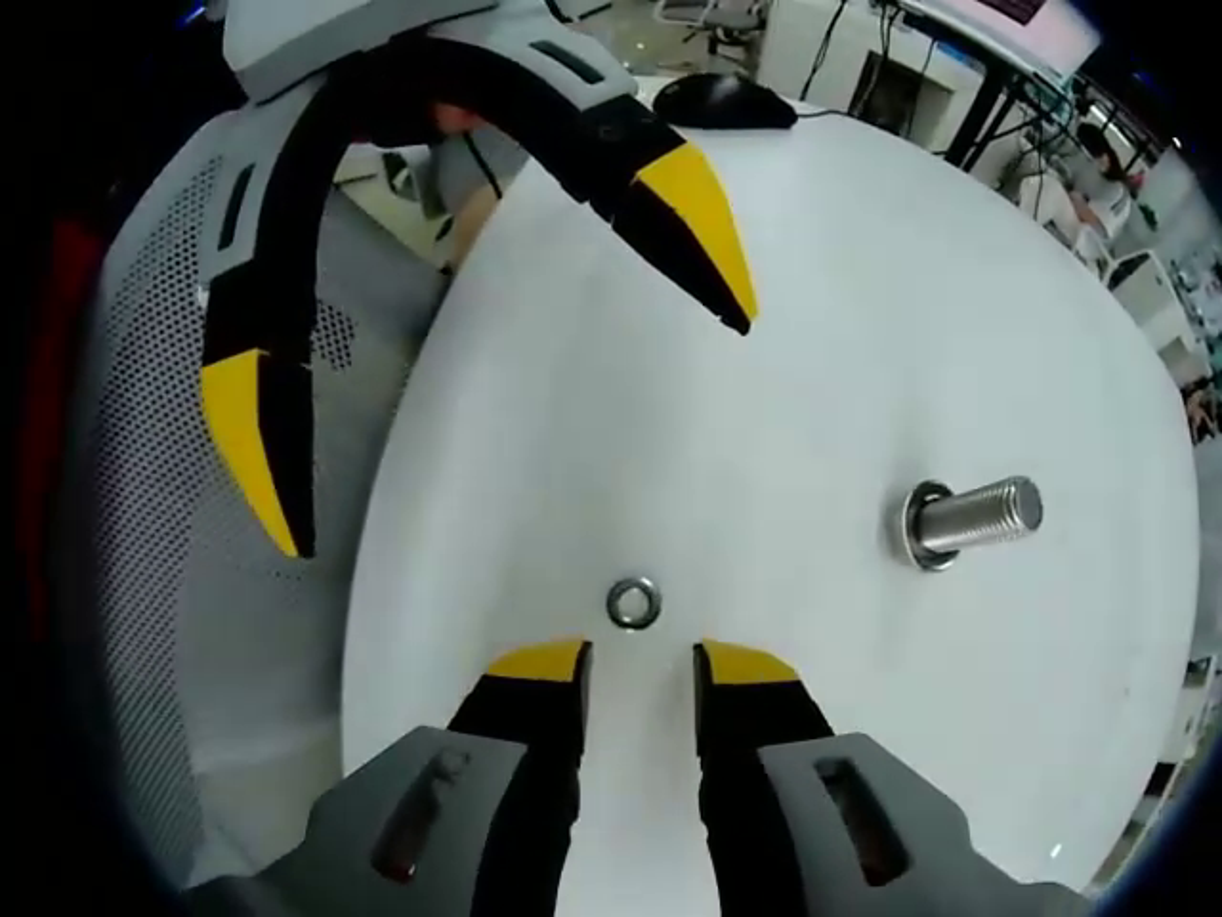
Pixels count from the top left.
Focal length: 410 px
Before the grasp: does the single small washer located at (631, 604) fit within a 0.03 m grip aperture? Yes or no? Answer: Yes
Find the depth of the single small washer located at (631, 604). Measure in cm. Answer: 13.9
